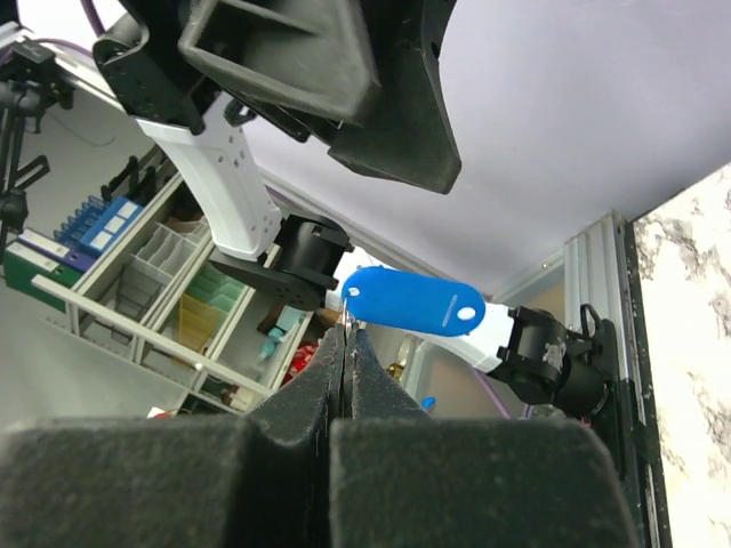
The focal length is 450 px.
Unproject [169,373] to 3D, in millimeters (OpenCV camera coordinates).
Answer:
(-1047, 513, 2348)

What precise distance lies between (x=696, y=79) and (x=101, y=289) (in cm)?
228.0

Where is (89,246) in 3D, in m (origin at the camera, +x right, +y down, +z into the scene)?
(-1.313, -0.143, 2.091)

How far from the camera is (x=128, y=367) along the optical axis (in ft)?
7.575

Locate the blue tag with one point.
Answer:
[414, 303]

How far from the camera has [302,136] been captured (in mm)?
210

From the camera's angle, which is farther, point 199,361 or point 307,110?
point 199,361

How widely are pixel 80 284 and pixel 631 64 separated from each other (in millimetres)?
2146

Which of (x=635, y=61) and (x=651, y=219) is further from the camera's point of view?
(x=651, y=219)

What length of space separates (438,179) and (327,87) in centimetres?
5.3

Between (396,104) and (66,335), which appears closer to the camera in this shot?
(396,104)

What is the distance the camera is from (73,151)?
2591 millimetres

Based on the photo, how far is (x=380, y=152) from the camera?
0.610 feet

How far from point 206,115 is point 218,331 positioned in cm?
193.1

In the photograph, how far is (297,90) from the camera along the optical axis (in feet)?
0.462

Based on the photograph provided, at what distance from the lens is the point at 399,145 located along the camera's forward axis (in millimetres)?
181

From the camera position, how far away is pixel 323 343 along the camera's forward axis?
126mm

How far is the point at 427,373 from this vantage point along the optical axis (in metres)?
0.959
